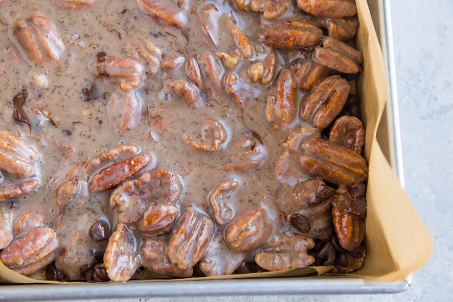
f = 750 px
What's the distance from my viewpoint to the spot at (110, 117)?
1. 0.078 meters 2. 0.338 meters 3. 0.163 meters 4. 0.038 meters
2.
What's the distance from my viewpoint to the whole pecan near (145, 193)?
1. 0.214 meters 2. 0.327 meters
2.
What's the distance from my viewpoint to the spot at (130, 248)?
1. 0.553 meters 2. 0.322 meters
2.
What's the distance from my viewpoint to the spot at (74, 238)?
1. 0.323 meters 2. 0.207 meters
1.
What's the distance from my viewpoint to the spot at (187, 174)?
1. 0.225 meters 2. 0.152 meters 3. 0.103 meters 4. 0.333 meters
4.
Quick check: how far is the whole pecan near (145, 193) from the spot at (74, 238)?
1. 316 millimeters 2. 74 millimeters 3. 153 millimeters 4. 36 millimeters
4.
